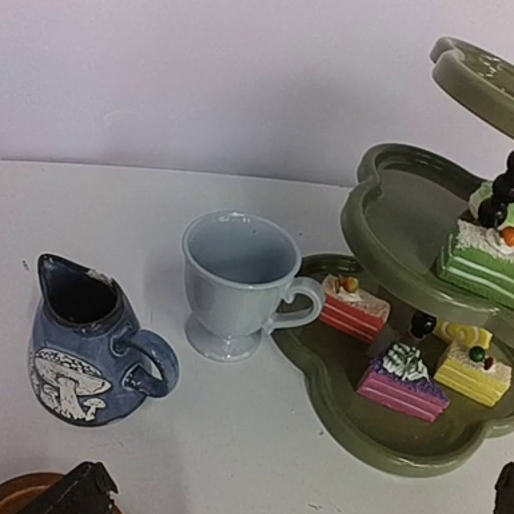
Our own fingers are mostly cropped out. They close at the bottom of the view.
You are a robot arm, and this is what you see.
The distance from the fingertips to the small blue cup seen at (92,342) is 20.1 cm.
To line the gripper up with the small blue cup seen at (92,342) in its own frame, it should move 12.7 cm left and 6.3 cm down.
